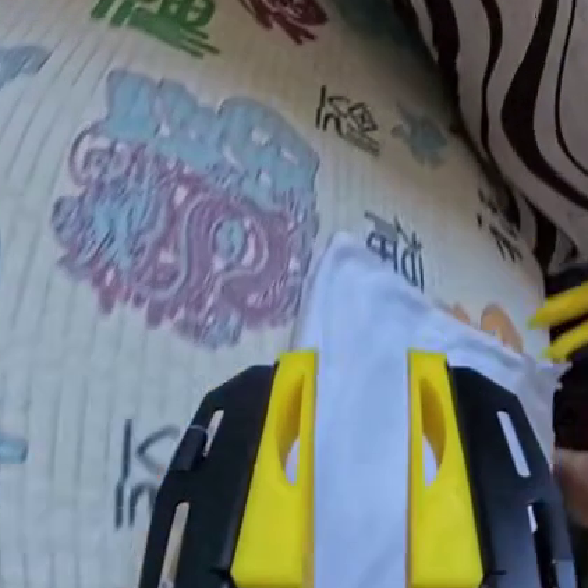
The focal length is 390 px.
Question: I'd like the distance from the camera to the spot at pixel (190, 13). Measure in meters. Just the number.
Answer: 0.329

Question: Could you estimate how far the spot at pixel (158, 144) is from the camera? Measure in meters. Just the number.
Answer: 0.271

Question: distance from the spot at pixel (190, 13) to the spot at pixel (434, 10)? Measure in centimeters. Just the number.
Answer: 24.9

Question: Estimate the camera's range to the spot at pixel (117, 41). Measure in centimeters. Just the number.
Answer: 27.8

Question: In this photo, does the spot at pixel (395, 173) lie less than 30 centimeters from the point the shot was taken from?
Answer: No.

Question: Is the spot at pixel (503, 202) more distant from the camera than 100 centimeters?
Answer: No.

